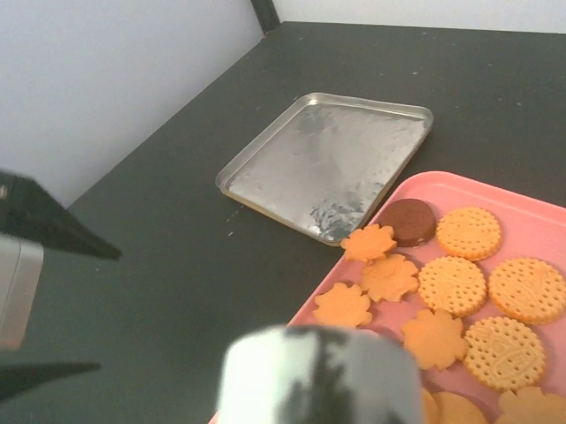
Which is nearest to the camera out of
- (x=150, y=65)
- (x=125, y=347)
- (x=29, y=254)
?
(x=29, y=254)

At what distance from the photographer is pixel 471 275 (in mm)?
264

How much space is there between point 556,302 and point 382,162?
0.645ft

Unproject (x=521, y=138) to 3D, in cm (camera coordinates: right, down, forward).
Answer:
(22.2, -6.9, 34.2)

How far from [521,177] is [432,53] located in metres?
0.241

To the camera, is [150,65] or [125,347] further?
[150,65]

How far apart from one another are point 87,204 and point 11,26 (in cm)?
24.0

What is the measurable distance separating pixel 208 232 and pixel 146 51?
378mm

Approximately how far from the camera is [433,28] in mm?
521

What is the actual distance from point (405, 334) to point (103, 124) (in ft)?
1.833

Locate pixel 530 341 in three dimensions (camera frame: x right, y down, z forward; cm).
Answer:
(15.1, 7.9, 22.3)

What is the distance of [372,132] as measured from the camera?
0.414 metres

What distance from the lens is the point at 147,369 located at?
1.074ft

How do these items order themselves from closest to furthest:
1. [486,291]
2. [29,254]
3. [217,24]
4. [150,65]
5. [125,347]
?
[29,254], [486,291], [125,347], [150,65], [217,24]

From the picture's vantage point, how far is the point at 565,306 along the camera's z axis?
231mm

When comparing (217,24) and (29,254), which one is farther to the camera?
(217,24)

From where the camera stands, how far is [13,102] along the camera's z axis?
0.527 meters

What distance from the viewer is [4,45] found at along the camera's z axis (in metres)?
0.502

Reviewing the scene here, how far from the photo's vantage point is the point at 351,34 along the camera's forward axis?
59.0 cm

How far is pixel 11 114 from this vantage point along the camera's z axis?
1.737ft

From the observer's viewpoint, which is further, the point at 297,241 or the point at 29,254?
the point at 297,241

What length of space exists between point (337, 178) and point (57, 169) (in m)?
0.445

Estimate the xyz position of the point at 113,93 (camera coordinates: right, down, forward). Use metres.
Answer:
(-0.263, -0.186, 0.611)
